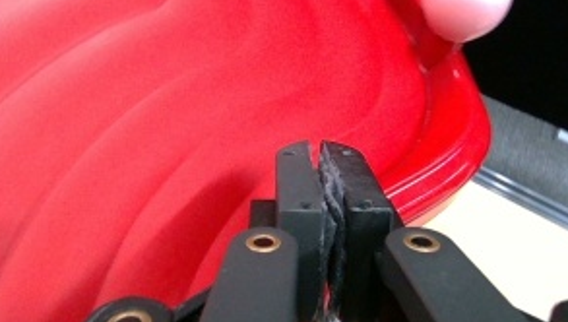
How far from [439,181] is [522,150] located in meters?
1.500

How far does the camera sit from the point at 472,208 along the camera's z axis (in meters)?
0.529

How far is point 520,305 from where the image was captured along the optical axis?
0.463 m

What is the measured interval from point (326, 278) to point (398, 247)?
0.022 meters

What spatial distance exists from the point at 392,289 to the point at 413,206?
7.5 cm

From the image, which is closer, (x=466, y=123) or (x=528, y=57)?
(x=466, y=123)

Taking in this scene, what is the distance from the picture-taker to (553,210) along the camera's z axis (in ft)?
2.247

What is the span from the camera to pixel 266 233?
76mm

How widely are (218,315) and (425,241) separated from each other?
0.039 metres

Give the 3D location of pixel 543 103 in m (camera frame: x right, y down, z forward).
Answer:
(0.483, -0.106, 0.793)

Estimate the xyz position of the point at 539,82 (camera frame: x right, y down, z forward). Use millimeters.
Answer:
(454, -139, 758)

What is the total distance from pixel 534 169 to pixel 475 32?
143.9 centimetres

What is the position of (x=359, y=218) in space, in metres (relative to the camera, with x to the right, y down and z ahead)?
(0.014, 0.011, 0.080)

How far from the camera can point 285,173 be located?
96 millimetres

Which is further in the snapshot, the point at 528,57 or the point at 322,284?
the point at 528,57

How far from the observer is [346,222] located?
3.26 inches

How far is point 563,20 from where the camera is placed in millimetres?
654

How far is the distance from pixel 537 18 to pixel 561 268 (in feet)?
1.292

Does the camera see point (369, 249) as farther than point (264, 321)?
Yes

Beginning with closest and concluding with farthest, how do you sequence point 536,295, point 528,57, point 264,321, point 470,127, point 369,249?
point 264,321
point 369,249
point 470,127
point 536,295
point 528,57

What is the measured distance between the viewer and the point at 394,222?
83 millimetres

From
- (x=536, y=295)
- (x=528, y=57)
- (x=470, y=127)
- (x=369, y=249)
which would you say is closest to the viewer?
(x=369, y=249)

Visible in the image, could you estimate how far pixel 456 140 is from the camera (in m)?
0.154
